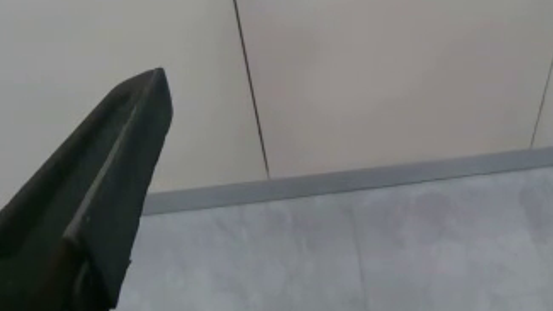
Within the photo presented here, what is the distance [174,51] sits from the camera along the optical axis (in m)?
0.678

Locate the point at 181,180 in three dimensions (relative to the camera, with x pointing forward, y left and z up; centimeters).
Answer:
(86.4, 14.2, -3.6)

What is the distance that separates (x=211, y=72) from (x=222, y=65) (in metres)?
0.017

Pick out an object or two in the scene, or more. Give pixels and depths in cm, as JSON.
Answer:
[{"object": "grey floor", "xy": [358, 274], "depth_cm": 89.5}]

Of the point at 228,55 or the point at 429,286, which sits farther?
the point at 429,286

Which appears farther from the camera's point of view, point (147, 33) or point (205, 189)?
point (205, 189)

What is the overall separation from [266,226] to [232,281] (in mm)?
109

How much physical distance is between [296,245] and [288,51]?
0.382m

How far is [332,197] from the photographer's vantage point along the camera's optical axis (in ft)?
3.238

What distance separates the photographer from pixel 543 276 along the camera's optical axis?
839 mm

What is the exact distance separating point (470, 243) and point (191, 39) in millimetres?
555

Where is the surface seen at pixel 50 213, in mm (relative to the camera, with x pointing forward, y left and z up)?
(89, 34, -9)

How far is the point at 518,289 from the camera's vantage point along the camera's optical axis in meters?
0.834

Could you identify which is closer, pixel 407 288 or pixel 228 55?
pixel 228 55

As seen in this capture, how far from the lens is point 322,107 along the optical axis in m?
0.763

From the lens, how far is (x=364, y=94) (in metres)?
0.748

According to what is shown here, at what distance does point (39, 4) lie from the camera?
2.036 ft

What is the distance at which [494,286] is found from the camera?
0.844 meters
